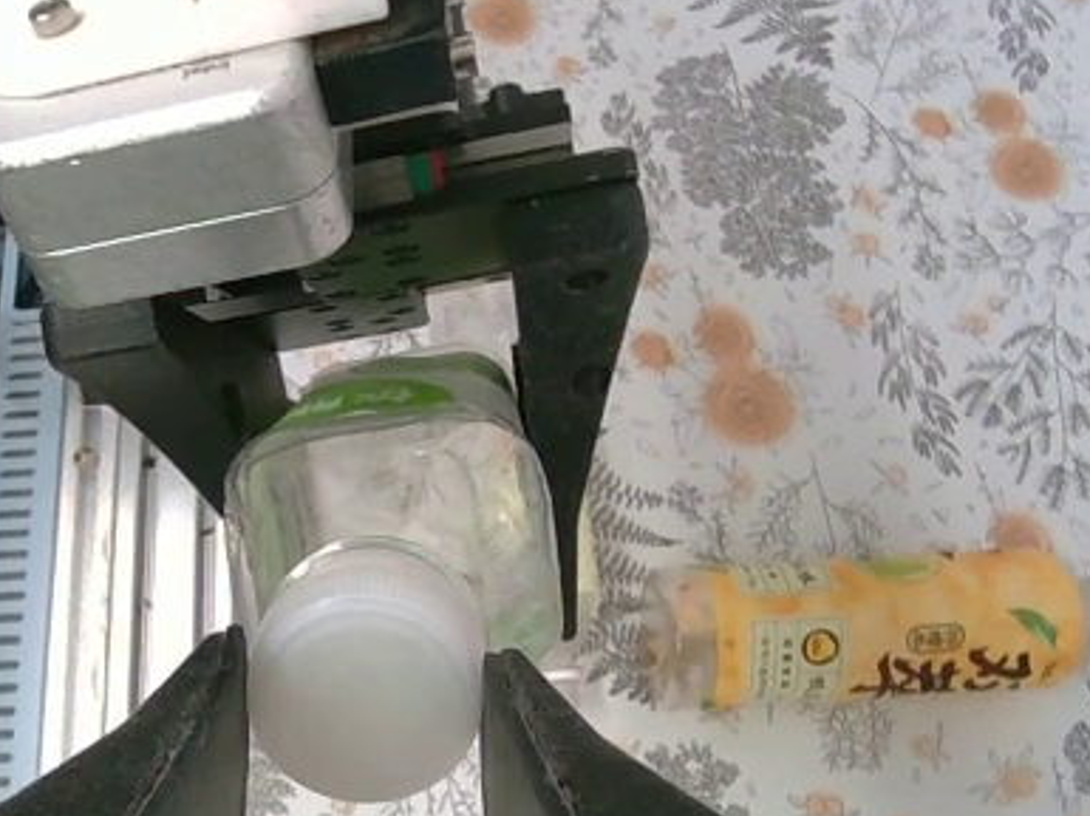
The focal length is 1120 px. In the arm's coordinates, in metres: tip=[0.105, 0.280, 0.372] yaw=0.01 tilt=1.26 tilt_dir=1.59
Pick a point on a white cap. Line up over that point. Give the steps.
White cap: at (366, 650)
Spot straight below the gripper: (369, 668)
Offset right in the image ~ -0.001 m
Offset up in the image ~ 0.002 m
Image right, in the arm's axes = (cos(yaw), sin(yaw)) = (cos(0.01), sin(0.01)) = (1.000, 0.010)
Image up, in the arm's axes = (-sin(yaw), cos(yaw)) = (-0.010, 1.000)
Move = offset right * image right + offset up * image up = -0.001 * (1.000, 0.010) + 0.002 * (-0.010, 1.000) = (-0.001, 0.002) m
Goal = tip + move = (0.105, 0.280) + (-0.001, 0.002) = (0.104, 0.282) m
Length of the move = sqrt((-0.001)**2 + 0.002**2) = 0.002 m
Lined up before the move (within 0.02 m)? 0.002 < 0.02, so yes
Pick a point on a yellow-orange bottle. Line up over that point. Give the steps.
Yellow-orange bottle: at (932, 621)
Spot straight below the gripper: (369, 668)
Offset right in the image ~ 0.223 m
Offset up in the image ~ 0.099 m
Image right, in the arm's axes = (cos(yaw), sin(yaw)) = (cos(0.01), sin(0.01)) = (1.000, 0.010)
Image up, in the arm's axes = (-sin(yaw), cos(yaw)) = (-0.010, 1.000)
Move = offset right * image right + offset up * image up = 0.223 * (1.000, 0.010) + 0.099 * (-0.010, 1.000) = (0.222, 0.101) m
Goal = tip + move = (0.105, 0.280) + (0.222, 0.101) = (0.327, 0.381) m
Length of the move = sqrt(0.222**2 + 0.101**2) = 0.244 m
Lined up before the move (within 0.02 m)? 0.244 >= 0.02, so no
